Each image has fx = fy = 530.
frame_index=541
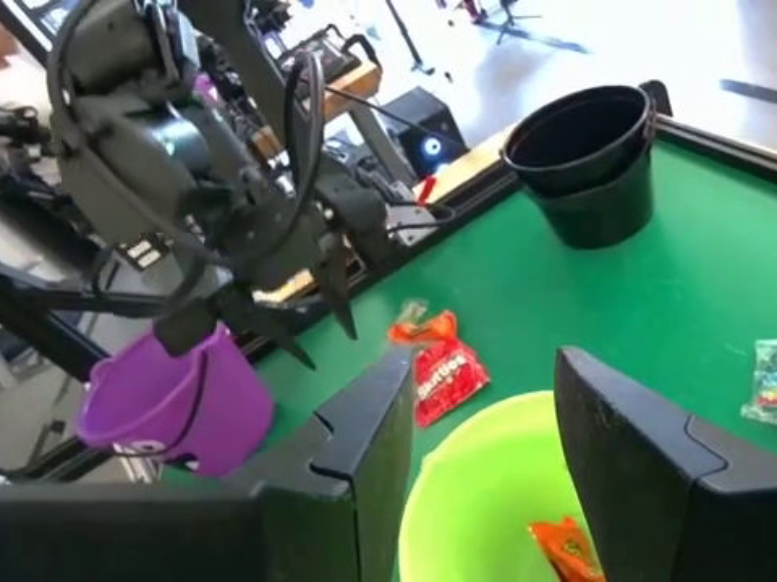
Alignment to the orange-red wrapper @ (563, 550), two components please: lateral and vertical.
right by 6.3 centimeters and down by 21.9 centimeters

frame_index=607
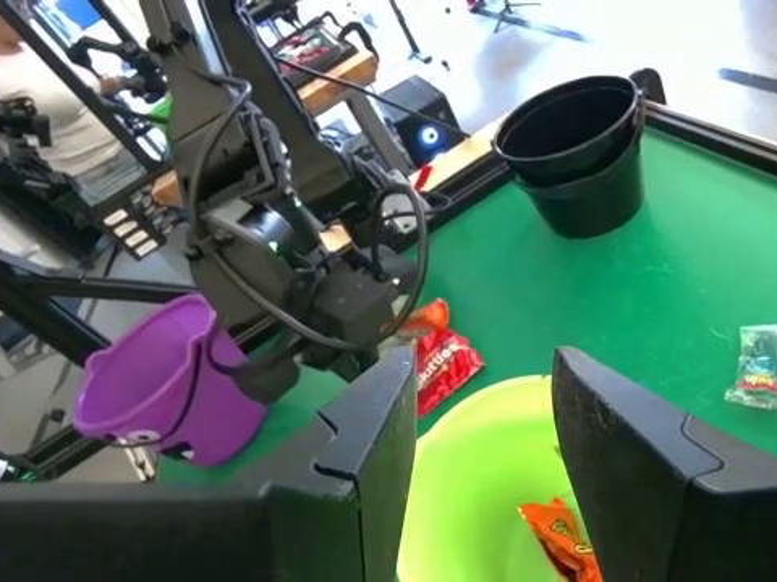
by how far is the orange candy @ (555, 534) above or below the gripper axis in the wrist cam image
down by 21.6 centimeters

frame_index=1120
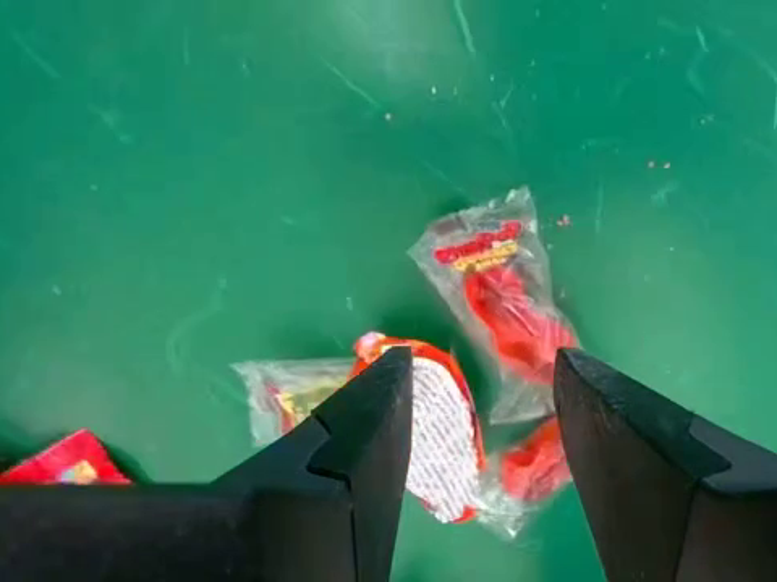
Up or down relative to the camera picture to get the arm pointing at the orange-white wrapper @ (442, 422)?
down

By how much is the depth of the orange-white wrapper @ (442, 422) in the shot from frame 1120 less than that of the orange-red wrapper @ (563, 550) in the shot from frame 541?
17.5 centimeters

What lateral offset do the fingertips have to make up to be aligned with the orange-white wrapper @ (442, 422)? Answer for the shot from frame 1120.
left by 1.2 centimeters

